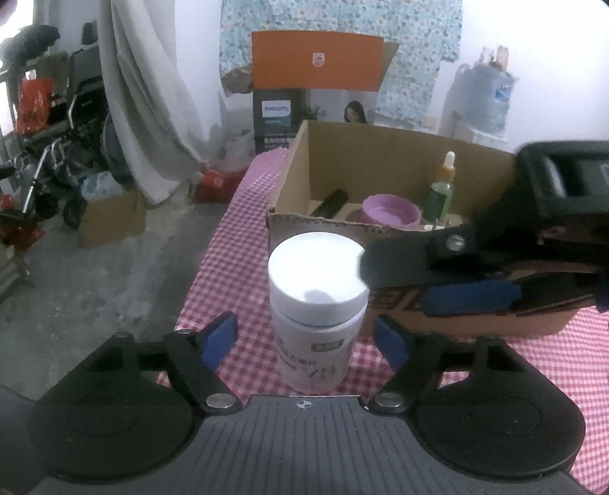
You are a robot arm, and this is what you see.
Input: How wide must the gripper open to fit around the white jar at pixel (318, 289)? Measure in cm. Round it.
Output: 5 centimeters
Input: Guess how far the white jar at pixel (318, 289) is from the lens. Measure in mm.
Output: 123 millimeters
